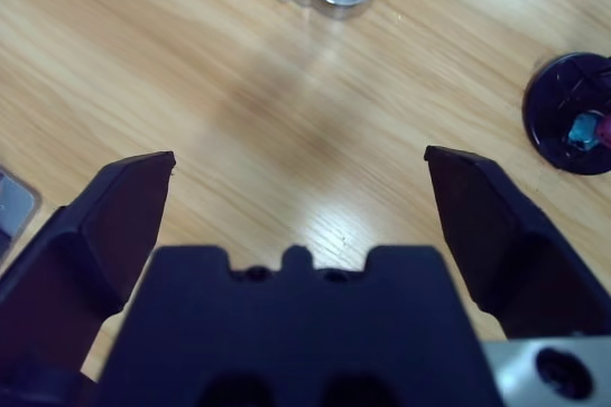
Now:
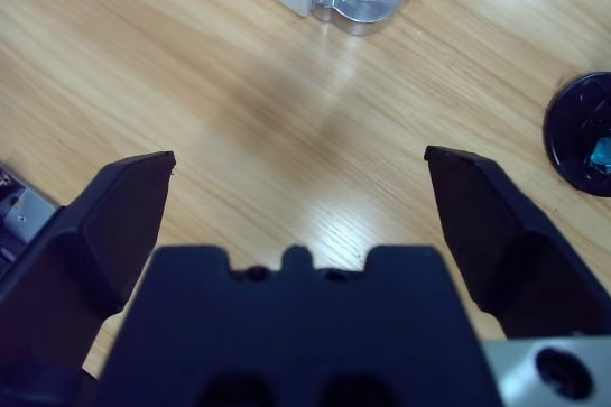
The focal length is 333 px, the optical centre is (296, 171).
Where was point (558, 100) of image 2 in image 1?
[537, 81]
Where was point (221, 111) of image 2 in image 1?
[203, 96]
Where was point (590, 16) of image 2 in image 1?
out of view
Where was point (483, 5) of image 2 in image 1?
out of view
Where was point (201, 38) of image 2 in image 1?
[182, 24]
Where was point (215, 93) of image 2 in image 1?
[197, 78]
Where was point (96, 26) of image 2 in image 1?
[77, 13]
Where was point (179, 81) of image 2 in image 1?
[161, 66]
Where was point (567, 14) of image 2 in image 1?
out of view
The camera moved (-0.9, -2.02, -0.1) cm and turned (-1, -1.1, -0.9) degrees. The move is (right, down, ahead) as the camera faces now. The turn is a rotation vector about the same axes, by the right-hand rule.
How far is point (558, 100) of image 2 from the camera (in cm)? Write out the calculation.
In image 1: (537, 81)
Lens distortion: small
With the camera's turn undone = (537, 81) rotated by (1, 1.1, 0.9) degrees = (550, 77)
Parallax in y = 77 − 100 = -23 px
Pixels from centre = 77 − 171 = -94 px
Depth = (focal length × move down − pixels from centre × move ahead) / parallax = (333 × (-2.02) − (-94) × (-0.1)) / (-23) = (-672.66 − 9.4) / (-23) = -682.06 / (-23) = 29.7 cm
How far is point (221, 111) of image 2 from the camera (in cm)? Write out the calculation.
In image 1: (203, 96)
Lens distortion: small
With the camera's turn undone = (203, 96) rotated by (1, 1.1, 0.9) degrees = (211, 89)
Parallax in y = 89 − 111 = -22 px
Pixels from centre = 89 − 171 = -82 px
Depth = (focal length × move down − pixels from centre × move ahead) / parallax = (333 × (-2.02) − (-82) × (-0.1)) / (-22) = (-672.66 − 8.2) / (-22) = -680.86 / (-22) = 30.9 cm
